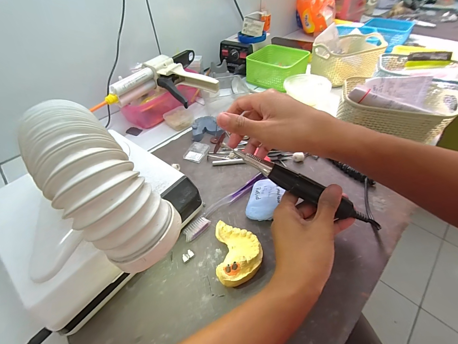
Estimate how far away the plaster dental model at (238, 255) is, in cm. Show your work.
Edges: (232, 226), (232, 287)
True span ≈ 7.4 cm
Apparent span = 287 − 226 = 61 px
Focal length ≈ 220 px
Distance from the camera = focal length × true span / apparent span = 220 × 7.4 / 61 = 26.7 cm
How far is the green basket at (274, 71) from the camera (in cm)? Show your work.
Edges: (246, 68), (306, 68)
True span ≈ 16.5 cm
Apparent span = 306 − 246 = 60 px
Distance from the camera = focal length × true span / apparent span = 220 × 16.5 / 60 = 60.5 cm
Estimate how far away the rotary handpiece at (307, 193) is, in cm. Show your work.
Edges: (248, 153), (378, 229)
True span ≈ 18.6 cm
Apparent span = √((378 − 248)² + (229 − 153)²) = 151 px
Distance from the camera = focal length × true span / apparent span = 220 × 18.6 / 151 = 27.1 cm
